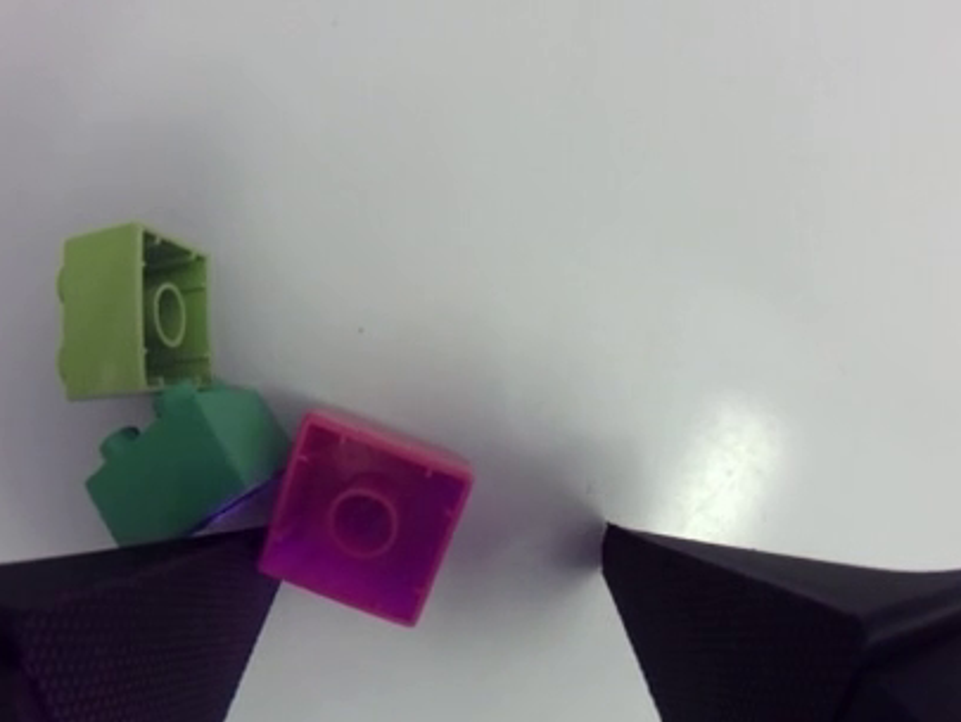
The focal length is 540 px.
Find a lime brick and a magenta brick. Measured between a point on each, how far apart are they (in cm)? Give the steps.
Lime brick: pixel (141, 309), depth ≈ 8.3 cm
Magenta brick: pixel (366, 514), depth ≈ 9.7 cm
Difference across the image ≈ 5.4 cm
Depth difference = 9.7 - 8.3 = 1.4 cm
Distance = √(difference across the image² + depth difference²) = √(5.4² + 1.4²) = 5.6 cm
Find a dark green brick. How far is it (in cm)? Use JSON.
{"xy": [176, 464], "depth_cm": 8.3}
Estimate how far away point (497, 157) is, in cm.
11.2
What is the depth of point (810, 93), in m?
0.110
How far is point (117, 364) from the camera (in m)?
0.082
